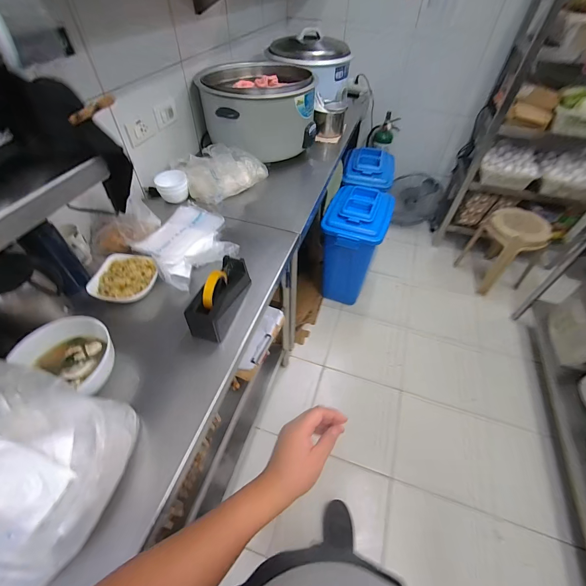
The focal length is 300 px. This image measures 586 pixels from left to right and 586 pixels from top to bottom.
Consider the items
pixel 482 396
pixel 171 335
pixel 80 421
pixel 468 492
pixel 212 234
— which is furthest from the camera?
pixel 482 396

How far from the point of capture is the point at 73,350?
618 mm

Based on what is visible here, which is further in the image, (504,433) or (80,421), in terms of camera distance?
(504,433)

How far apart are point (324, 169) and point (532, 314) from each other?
4.555ft

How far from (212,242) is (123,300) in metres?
0.30

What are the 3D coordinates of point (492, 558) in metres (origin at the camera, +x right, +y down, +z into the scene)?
(0.722, 0.962, 1.072)

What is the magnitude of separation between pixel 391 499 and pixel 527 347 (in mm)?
1281

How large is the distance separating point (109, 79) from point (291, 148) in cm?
62.7

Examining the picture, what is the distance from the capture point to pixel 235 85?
3.572 ft

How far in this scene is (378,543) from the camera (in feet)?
3.78

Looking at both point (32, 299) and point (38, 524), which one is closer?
point (38, 524)

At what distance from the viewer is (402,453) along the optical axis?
1.37m

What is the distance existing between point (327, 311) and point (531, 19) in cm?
176.7

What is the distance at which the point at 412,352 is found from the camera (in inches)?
66.75

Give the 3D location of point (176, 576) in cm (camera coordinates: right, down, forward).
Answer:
(-11.5, 28.0, 29.2)

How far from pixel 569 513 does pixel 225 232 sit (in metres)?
1.73

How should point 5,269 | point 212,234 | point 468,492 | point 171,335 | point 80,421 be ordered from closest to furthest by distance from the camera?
point 80,421, point 5,269, point 171,335, point 212,234, point 468,492

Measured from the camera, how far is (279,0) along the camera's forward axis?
160.1cm

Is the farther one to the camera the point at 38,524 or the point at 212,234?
the point at 212,234

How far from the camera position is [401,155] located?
6.916ft

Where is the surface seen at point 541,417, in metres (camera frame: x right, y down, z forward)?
(1.287, 0.643, 1.529)

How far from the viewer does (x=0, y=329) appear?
630 mm

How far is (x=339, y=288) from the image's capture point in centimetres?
179.7
